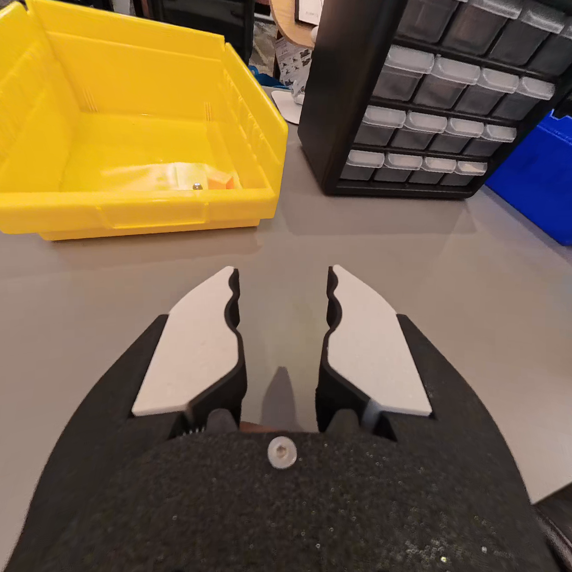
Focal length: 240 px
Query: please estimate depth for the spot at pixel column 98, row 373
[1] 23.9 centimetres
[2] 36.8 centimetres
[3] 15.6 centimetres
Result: 3
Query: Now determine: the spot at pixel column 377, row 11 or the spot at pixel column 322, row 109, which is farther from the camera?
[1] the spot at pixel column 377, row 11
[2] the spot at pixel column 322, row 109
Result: 2
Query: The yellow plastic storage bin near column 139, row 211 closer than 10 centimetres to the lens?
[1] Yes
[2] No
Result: 2
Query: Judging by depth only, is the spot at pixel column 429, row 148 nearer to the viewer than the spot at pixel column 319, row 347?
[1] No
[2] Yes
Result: 1
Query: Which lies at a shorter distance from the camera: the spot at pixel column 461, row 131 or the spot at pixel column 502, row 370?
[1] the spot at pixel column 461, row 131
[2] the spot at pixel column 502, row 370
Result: 2
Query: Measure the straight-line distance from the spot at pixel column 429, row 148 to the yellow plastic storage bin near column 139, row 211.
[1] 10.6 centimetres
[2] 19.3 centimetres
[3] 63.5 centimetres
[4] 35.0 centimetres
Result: 4
